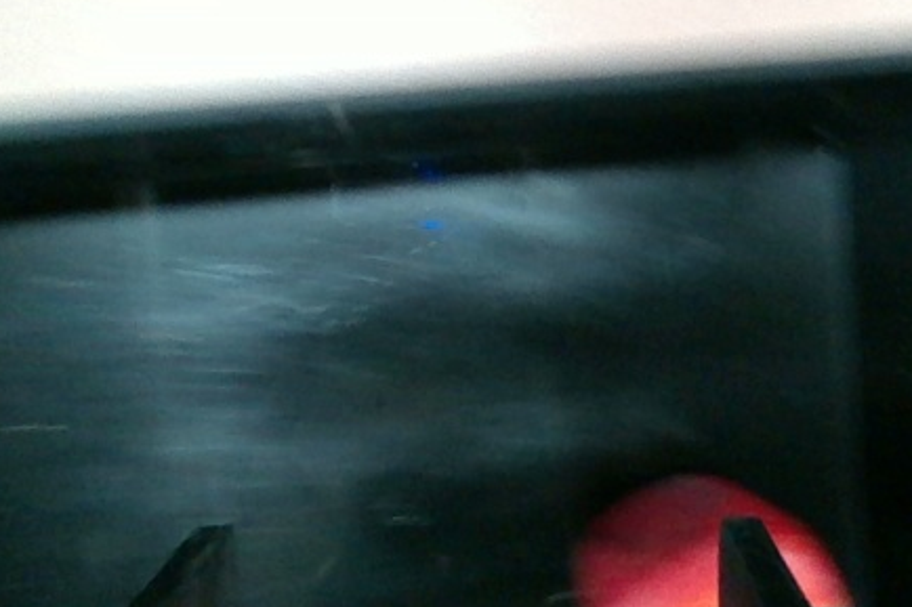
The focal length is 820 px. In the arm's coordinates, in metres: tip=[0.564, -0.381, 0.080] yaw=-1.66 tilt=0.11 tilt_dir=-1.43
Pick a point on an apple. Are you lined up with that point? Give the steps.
Apple: pixel (646, 557)
Going straight down, the gripper lands at: (469, 410)
Gap right in the image ≈ 0.046 m
Gap up in the image ≈ -0.031 m
Image right, in the arm's axes = (cos(yaw), sin(yaw)) = (cos(-1.66), sin(-1.66)) = (-0.089, -0.996)
Image up, in the arm's axes = (-sin(yaw), cos(yaw)) = (0.996, -0.089)
Move = gap right · image right + gap up · image up = 0.046 · (-0.089, -0.996) + (-0.031) · (0.996, -0.089) = (-0.035, -0.043) m
Goal = tip + move = (0.564, -0.381) + (-0.035, -0.043) = (0.529, -0.424) m
Distance to move = √((-0.035)² + (-0.043)²) = 0.055 m
Lined up (within 0.02 m)? 0.055 ≥ 0.02, so no
